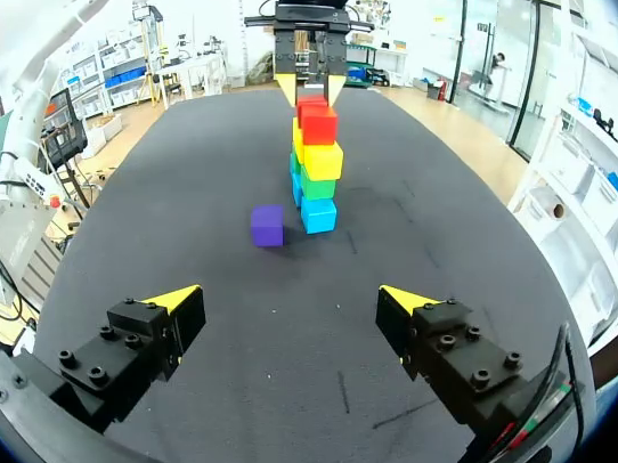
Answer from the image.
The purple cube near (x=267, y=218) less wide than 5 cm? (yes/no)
yes

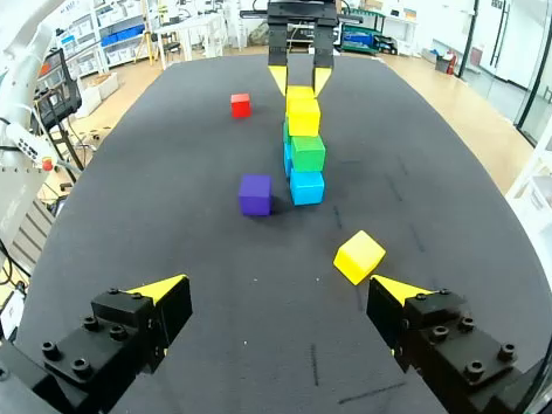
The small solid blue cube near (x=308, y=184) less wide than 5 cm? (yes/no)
yes

